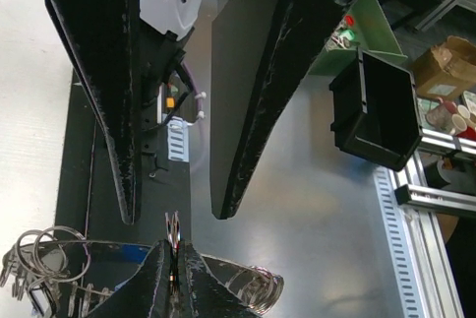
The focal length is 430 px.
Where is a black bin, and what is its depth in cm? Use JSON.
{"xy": [378, 119], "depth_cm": 76.8}
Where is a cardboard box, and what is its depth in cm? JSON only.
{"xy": [453, 65], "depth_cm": 236.0}
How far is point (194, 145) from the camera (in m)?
0.602
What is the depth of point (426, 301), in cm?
65.2
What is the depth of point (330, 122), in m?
0.731
